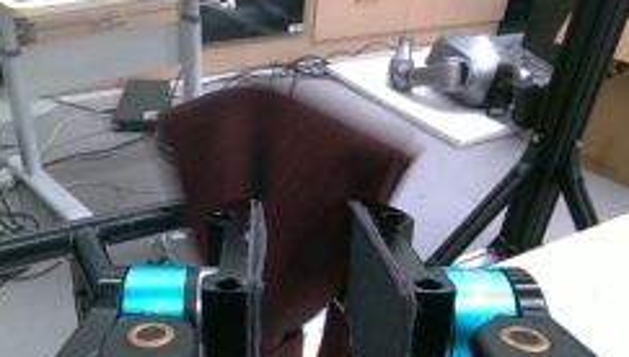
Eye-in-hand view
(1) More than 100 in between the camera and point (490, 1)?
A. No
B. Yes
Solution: B.
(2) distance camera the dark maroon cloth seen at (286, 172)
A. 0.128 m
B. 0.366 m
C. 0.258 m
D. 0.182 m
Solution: A.
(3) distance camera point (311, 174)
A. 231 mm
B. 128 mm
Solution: B.
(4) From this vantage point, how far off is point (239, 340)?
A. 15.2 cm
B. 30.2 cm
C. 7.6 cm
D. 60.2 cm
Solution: C.
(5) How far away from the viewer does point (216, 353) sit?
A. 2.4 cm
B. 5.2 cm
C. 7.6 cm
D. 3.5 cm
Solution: C.
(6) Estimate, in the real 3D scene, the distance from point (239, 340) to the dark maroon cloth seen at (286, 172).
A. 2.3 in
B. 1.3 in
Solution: A.
